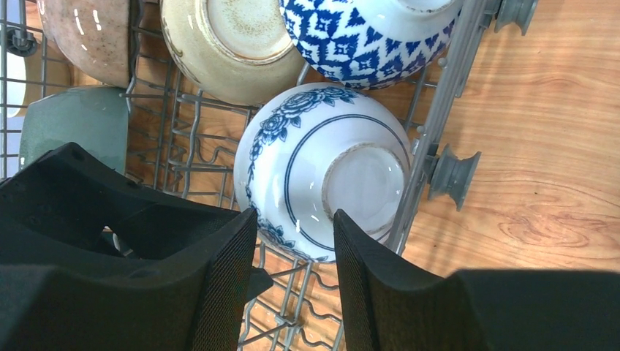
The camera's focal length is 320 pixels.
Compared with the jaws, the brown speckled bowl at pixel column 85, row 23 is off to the left.
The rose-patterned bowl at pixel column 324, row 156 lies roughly 33 millimeters from the fingertips.
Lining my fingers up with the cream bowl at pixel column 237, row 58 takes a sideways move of 34 millimeters to the left.
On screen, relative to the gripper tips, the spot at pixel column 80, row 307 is lower.
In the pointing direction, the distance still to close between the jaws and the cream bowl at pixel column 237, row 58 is 86 millimeters.
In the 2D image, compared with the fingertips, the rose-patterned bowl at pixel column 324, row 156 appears higher.
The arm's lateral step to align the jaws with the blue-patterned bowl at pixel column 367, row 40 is 36 millimeters to the right.
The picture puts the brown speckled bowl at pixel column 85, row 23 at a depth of 243 millimeters.
